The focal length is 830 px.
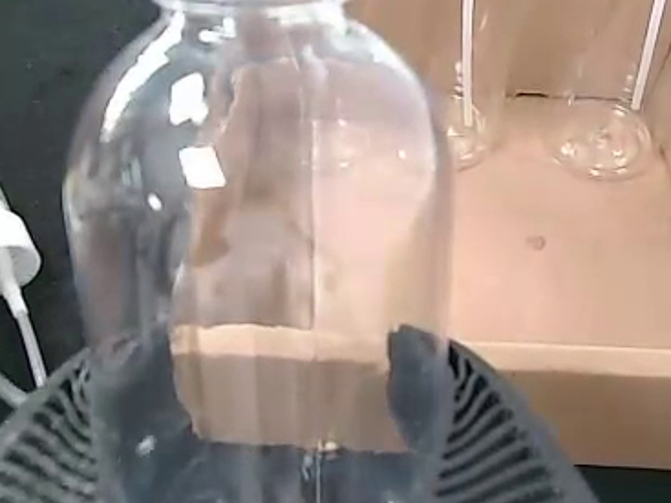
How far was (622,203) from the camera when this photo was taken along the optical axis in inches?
10.20

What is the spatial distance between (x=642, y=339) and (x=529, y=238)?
0.04 metres

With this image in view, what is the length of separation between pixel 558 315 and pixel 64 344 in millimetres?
140

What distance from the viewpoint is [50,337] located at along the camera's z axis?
23.7 centimetres

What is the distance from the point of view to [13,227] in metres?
0.24

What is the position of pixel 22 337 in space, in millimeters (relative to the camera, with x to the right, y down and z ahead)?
(-90, 25, 238)

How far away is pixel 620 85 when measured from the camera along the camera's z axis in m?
0.26

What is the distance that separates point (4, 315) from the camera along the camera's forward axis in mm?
243

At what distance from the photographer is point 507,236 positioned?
253mm

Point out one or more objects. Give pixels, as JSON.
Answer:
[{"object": "clear uncapped bottle", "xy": [262, 198]}]

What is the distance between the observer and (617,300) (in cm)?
24.0

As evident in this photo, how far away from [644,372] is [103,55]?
215mm

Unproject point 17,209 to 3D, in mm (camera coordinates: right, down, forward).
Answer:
(-101, -13, 261)

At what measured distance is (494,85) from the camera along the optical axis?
0.868 ft
